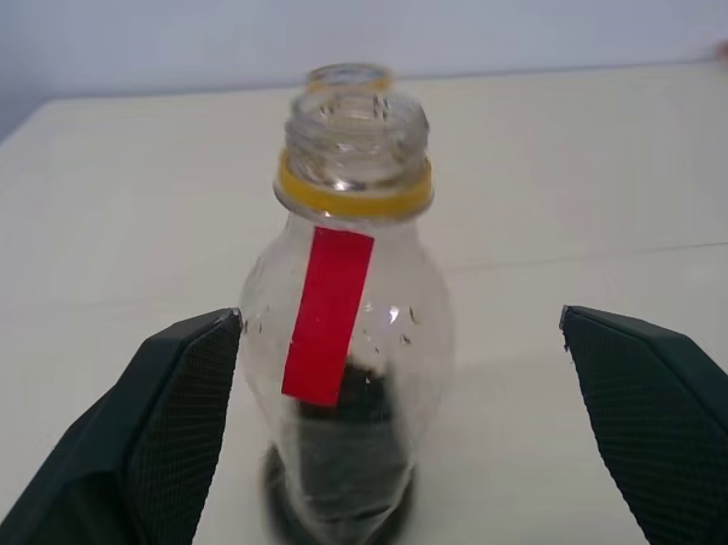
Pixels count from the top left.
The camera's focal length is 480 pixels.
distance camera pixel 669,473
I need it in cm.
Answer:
roughly 7 centimeters
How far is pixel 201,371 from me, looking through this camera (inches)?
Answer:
roughly 3 inches
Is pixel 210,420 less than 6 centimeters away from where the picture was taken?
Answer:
no
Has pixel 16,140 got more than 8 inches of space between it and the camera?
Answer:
yes
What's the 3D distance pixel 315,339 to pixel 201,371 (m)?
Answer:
roughly 0.03 meters
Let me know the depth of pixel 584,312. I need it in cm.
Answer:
roughly 10 centimeters
